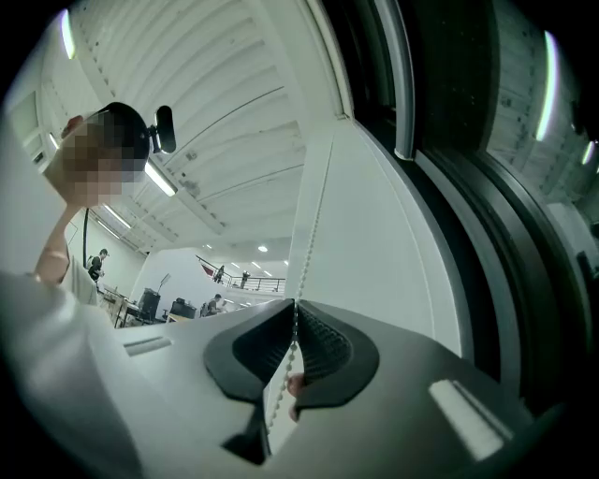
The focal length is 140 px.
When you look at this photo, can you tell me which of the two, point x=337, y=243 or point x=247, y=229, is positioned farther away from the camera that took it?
point x=247, y=229

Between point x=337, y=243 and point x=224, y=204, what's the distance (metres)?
1.99

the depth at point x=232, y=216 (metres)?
2.00

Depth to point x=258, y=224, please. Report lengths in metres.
1.97

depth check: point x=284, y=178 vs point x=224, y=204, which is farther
point x=224, y=204

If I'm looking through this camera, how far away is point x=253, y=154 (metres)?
1.22

